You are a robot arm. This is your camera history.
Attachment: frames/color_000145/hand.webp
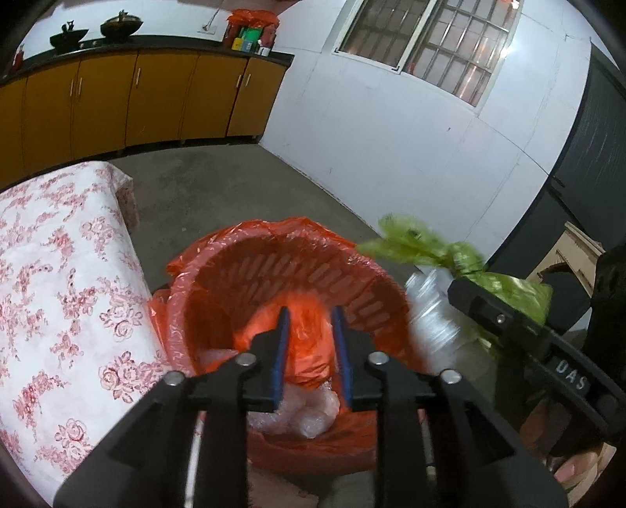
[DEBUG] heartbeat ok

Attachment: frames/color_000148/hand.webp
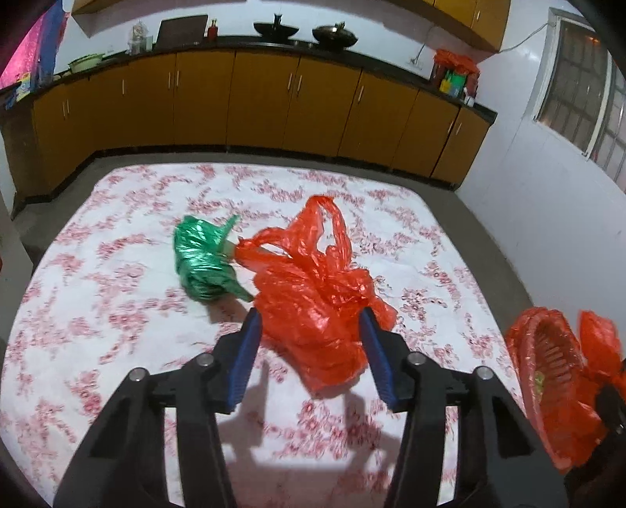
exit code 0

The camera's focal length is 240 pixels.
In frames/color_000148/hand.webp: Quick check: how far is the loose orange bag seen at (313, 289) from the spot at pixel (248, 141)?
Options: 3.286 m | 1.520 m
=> 1.520 m
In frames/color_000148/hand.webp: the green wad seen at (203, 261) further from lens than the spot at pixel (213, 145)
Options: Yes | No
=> No
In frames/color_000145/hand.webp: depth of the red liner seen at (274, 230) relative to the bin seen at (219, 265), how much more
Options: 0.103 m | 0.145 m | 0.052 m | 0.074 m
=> 0.052 m
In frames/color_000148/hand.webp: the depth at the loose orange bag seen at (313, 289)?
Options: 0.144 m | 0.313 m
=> 0.144 m
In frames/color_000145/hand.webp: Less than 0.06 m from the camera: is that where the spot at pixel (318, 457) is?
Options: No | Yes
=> No
